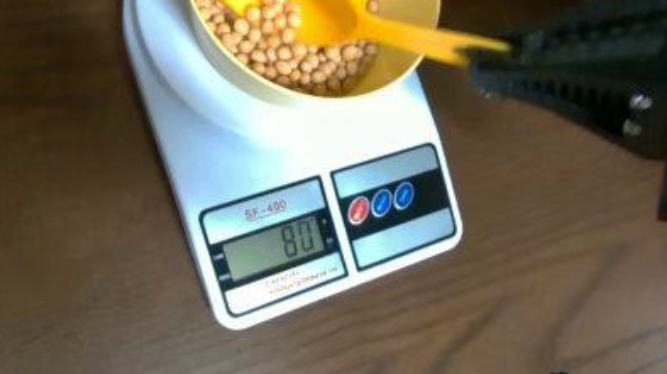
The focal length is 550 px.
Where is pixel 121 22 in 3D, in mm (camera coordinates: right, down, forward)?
(-113, -87, 288)

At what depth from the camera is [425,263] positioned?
327mm

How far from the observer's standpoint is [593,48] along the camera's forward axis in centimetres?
19.7

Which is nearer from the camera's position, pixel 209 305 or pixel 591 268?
pixel 209 305

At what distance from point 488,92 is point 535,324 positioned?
0.18 metres

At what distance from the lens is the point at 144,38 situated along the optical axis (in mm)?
254

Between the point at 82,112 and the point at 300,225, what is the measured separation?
0.12 meters

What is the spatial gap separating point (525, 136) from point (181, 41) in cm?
23.3

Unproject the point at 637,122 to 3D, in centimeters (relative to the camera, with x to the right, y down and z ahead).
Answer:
(10.9, -2.3, 21.0)

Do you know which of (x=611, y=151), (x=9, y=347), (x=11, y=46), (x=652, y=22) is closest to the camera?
(x=652, y=22)

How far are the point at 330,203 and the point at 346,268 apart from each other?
1.37 inches

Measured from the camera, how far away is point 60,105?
0.27m

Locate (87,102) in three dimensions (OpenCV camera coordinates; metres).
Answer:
(-0.126, -0.043, 0.272)

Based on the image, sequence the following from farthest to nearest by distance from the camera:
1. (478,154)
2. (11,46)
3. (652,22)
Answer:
1. (478,154)
2. (11,46)
3. (652,22)

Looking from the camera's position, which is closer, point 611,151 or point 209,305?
point 209,305

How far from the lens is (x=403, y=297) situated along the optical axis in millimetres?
318

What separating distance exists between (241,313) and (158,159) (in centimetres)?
9.0

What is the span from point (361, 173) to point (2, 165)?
0.18m

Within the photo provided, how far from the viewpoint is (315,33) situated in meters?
0.26

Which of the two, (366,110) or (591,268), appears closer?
(366,110)

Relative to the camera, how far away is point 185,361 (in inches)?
10.39

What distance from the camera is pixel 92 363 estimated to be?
24.7cm

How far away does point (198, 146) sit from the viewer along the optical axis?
26.6 centimetres
